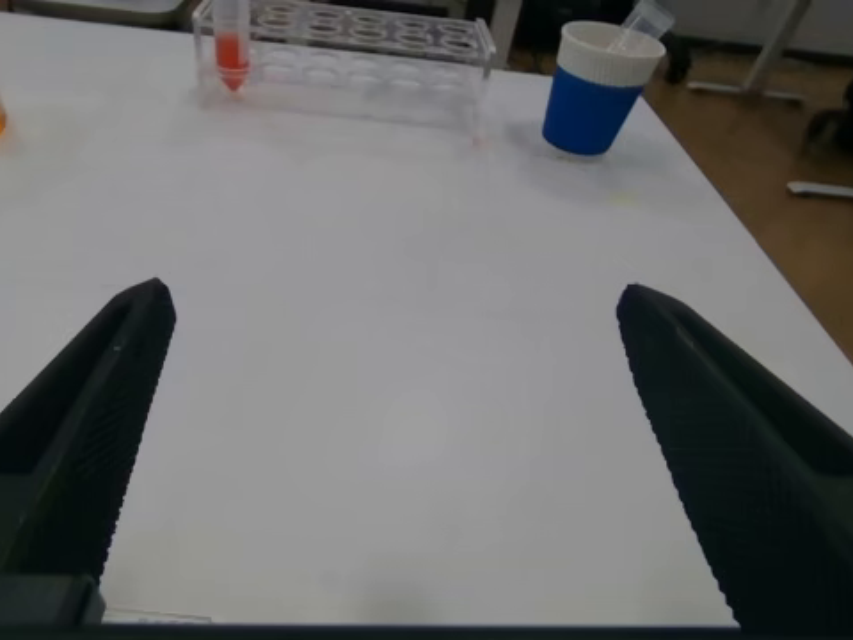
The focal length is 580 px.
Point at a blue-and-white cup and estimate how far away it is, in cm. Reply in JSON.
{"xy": [599, 77], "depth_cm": 43.0}
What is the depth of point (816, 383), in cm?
32.7
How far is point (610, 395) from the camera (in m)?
0.305
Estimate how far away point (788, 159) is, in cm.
226.0
